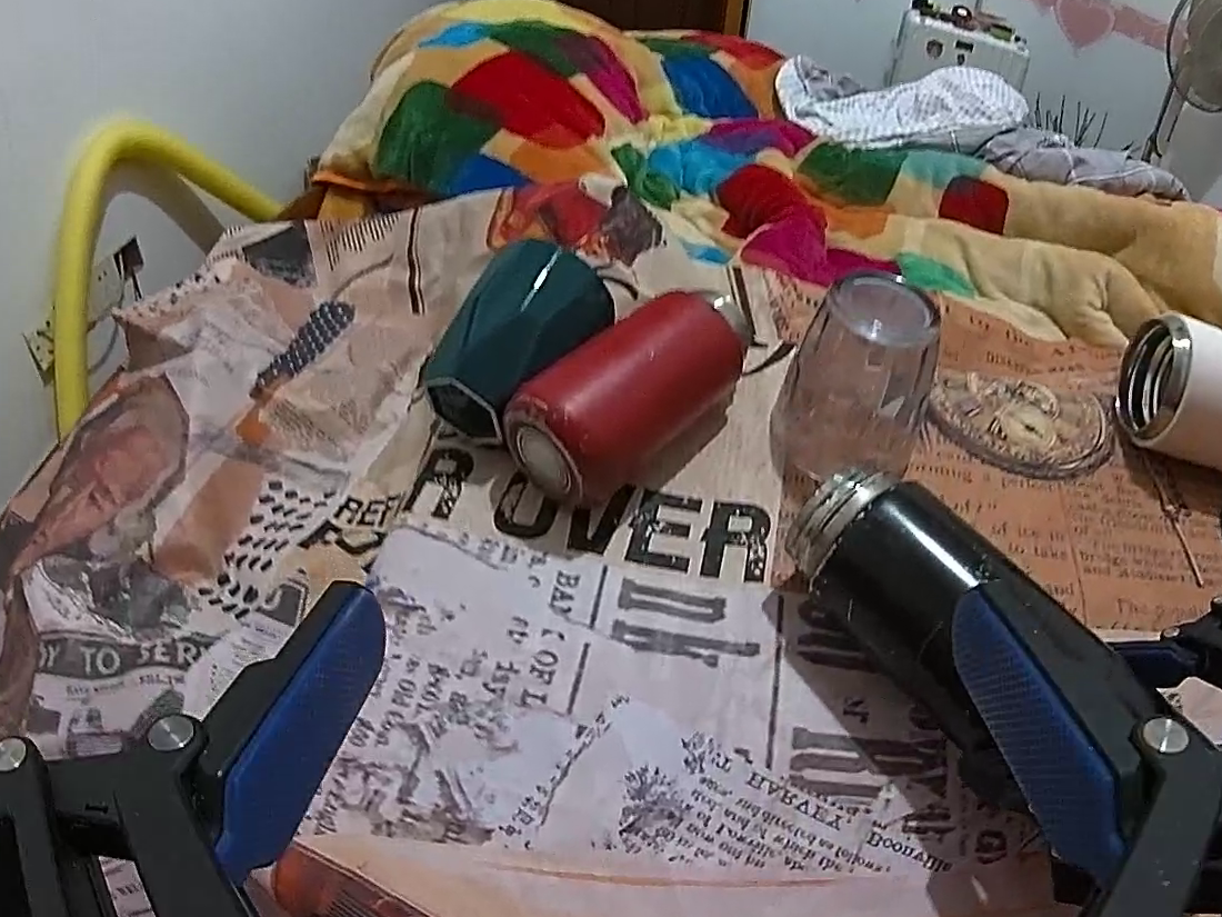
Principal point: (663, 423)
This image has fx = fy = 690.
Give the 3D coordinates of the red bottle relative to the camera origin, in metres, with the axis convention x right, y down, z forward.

(-0.015, -0.003, 0.285)

